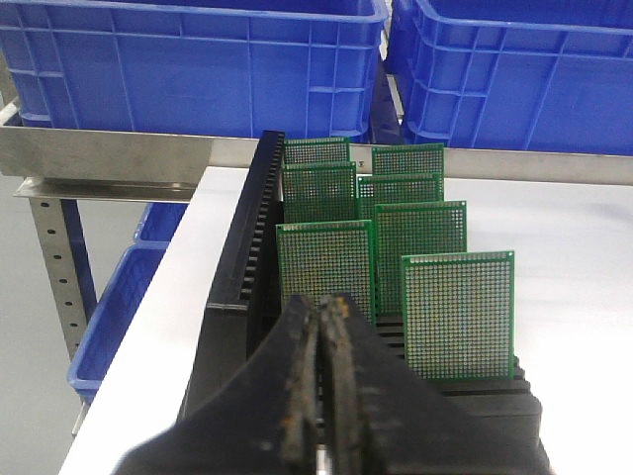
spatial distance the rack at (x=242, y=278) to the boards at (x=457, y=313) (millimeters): 121
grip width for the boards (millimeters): 61
